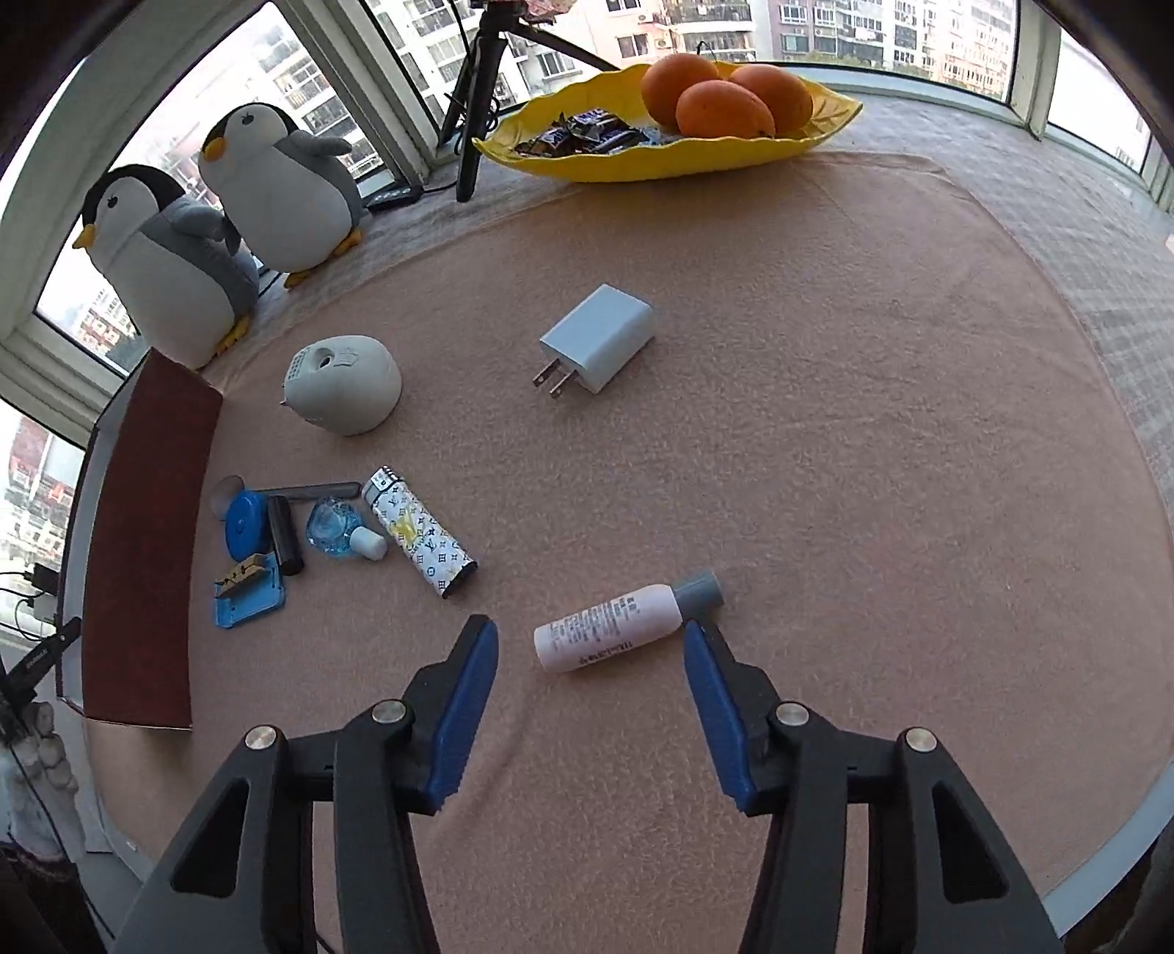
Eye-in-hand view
<question>If this photo were printed on thin paper and viewed through the back against a light, would the small white bottle at pixel column 616, row 630 appear to the right or left of the patterned lighter?</question>
<answer>left</answer>
<question>Sliding a ruler held flat across the picture from its top edge downward, which of the small white bottle at pixel column 616, row 630 or the white charger plug does the ruler reach first?</question>
<answer>the white charger plug</answer>
<question>If you widened the canvas to add room next to the small white bottle at pixel column 616, row 630 on the side away from the patterned lighter, which edge would you extend, left or right?</question>
<answer>right</answer>
